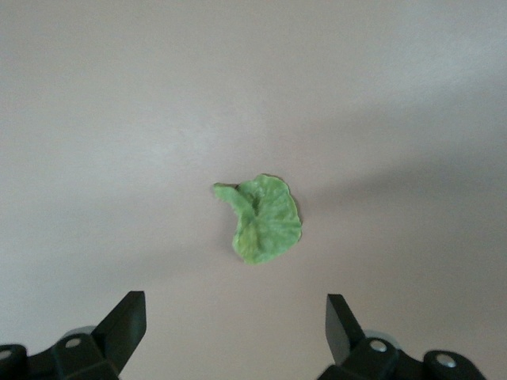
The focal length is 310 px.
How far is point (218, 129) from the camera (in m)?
0.38
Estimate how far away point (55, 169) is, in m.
0.41
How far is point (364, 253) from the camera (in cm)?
39.4
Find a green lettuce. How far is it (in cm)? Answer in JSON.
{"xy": [268, 229], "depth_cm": 39.8}
